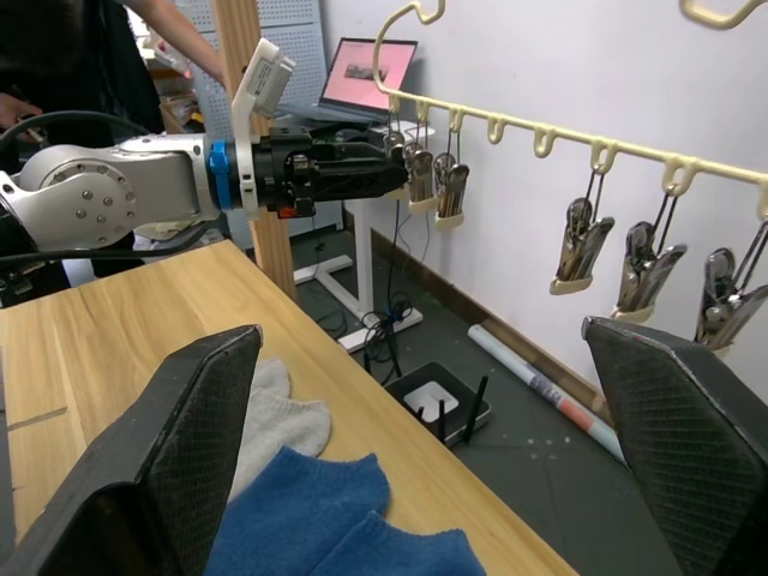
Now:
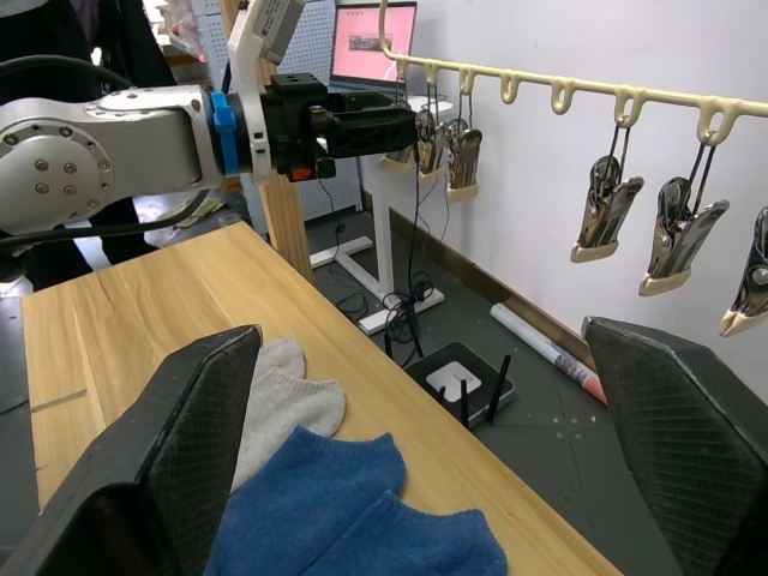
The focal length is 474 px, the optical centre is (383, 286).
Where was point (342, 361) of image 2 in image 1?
[327, 382]
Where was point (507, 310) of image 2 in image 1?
[484, 331]
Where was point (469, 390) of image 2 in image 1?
[447, 410]
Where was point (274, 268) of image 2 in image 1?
[259, 287]
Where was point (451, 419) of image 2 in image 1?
[433, 439]
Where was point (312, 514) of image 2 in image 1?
[297, 534]
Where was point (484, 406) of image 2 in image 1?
[461, 426]
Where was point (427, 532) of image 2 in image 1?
[411, 551]
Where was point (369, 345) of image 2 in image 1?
[352, 364]
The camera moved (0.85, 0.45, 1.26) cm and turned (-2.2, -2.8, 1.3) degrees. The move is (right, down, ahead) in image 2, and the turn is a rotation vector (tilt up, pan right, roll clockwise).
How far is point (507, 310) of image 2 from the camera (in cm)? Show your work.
Same point in image 1: (484, 331)
Lens distortion: small
Without the rotation = (484, 331) rotated by (2.2, 2.8, -1.3) degrees = (509, 311)
Disparity in x = 509 - 507 = 2 px, too small to triangulate
Depth ≈ 138.0 cm
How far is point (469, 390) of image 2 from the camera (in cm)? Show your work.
Same point in image 1: (447, 410)
Lens distortion: small
Without the rotation = (447, 410) rotated by (2.2, 2.8, -1.3) degrees = (473, 390)
Disparity in x = 473 - 469 = 4 px, too small to triangulate
Depth ≈ 109.9 cm
